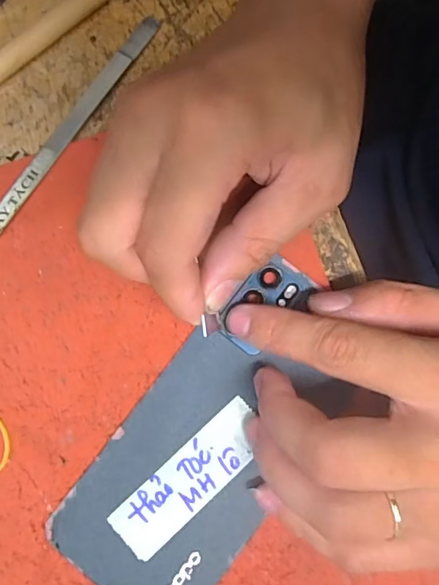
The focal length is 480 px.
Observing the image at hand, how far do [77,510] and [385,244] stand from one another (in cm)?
29.2

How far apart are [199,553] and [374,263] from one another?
25.9 cm

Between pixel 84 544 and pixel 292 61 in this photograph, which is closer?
pixel 292 61

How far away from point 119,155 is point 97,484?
0.444 feet

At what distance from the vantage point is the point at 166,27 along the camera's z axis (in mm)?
228

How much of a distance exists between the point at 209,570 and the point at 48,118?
21.1cm

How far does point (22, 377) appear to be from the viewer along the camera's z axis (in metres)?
0.205

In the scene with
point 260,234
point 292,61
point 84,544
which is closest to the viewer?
point 292,61

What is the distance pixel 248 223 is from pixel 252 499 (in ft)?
0.376

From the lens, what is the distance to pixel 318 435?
0.541 ft

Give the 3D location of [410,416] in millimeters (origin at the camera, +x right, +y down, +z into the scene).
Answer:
(66, 43, 176)

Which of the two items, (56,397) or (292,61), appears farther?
(56,397)

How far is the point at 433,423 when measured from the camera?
0.172m

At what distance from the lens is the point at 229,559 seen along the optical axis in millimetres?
205

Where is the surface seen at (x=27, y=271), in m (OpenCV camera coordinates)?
(-0.086, -0.009, 0.209)

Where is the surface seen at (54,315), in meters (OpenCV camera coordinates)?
(-0.073, 0.010, 0.208)

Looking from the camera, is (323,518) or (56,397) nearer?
(323,518)

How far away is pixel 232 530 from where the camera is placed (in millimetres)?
206

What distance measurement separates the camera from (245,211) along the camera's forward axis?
179mm

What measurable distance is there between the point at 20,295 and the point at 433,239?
0.286 metres

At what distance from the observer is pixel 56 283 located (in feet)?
0.688

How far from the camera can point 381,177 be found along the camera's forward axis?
0.384 metres

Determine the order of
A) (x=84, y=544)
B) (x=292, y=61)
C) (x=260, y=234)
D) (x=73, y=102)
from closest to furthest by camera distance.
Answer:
(x=292, y=61)
(x=260, y=234)
(x=84, y=544)
(x=73, y=102)
